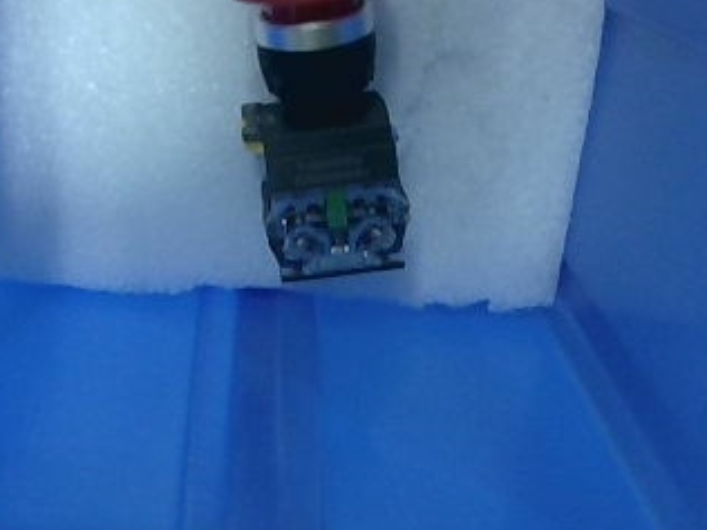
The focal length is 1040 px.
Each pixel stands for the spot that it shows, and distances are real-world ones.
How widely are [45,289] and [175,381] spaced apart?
61 millimetres

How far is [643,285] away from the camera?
9.62 inches

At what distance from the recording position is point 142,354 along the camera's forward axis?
27.0cm

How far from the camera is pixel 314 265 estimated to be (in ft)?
0.868

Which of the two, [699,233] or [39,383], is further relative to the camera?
[39,383]

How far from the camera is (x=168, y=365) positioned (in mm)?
266

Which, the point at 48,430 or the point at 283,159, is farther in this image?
the point at 283,159

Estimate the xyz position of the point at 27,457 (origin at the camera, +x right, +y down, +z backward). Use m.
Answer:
(-0.071, 0.042, -0.224)

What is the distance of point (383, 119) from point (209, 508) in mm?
104

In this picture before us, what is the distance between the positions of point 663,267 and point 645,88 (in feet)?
0.146

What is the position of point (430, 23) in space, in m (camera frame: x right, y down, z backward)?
(0.020, -0.064, -0.273)

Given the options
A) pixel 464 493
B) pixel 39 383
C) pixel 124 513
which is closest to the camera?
pixel 124 513

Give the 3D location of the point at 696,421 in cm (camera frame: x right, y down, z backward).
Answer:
(6.8, 3.1, -21.5)

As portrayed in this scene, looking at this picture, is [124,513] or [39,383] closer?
[124,513]

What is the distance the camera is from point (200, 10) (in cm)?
26.7

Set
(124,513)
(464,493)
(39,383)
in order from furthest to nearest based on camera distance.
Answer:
(39,383), (464,493), (124,513)

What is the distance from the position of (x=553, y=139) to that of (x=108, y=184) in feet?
0.403

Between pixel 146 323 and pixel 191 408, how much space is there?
4.3 centimetres

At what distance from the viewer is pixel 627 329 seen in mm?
252

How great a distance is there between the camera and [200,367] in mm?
267

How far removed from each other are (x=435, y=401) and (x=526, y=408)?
23 mm

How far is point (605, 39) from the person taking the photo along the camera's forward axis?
27.6cm

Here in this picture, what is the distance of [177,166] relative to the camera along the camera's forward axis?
0.927ft
